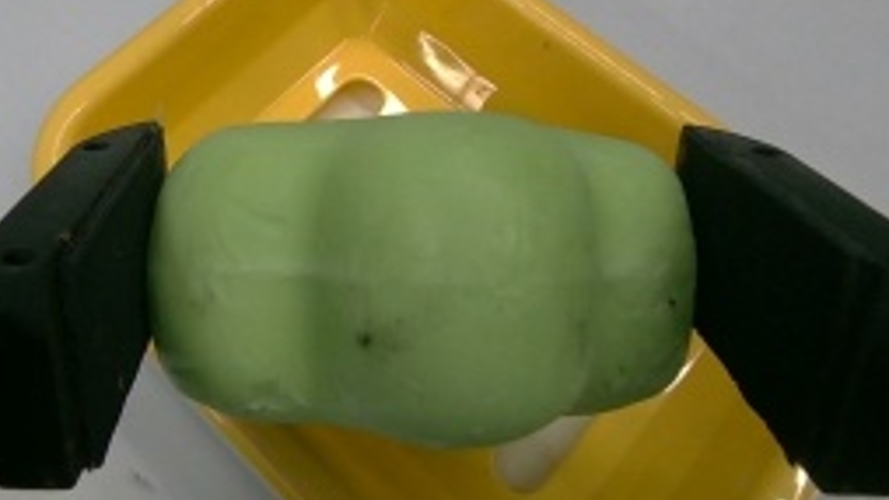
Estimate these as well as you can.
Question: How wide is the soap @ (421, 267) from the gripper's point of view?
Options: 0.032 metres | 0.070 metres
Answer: 0.032 metres

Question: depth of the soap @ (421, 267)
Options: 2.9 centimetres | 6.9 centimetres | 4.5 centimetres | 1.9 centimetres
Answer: 6.9 centimetres

